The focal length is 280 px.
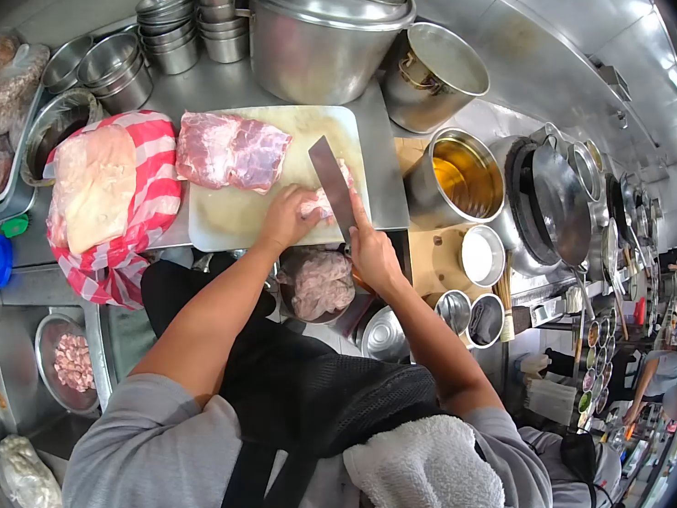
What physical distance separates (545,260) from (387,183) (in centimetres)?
71.1

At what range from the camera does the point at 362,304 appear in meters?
1.201

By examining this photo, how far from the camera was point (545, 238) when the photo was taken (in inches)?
32.00

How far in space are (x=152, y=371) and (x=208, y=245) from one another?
0.343 metres

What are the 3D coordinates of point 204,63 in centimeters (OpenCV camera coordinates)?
(-38.5, -57.9, 63.6)

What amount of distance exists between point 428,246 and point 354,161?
0.318 meters

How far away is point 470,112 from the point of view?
3.138ft

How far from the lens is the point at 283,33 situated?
17.48 inches

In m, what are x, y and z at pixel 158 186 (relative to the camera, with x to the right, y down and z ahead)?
(-0.367, -0.143, 0.487)

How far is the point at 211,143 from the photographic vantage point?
1.711 ft

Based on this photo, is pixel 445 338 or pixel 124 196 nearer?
pixel 445 338

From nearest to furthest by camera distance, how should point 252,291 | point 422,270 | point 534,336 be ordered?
point 252,291, point 422,270, point 534,336

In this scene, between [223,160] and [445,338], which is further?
[223,160]

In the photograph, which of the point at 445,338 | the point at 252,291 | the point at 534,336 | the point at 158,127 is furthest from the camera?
the point at 534,336

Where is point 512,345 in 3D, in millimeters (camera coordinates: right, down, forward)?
(1129, 572, 1493)

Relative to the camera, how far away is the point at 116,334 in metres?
0.569

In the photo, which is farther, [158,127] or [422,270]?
[422,270]

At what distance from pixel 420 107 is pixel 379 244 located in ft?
1.582

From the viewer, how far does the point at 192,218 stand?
1.776ft

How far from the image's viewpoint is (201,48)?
58.6 centimetres

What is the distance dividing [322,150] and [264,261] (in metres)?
0.233

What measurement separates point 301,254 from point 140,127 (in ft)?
2.182

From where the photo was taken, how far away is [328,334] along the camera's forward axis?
144.1cm
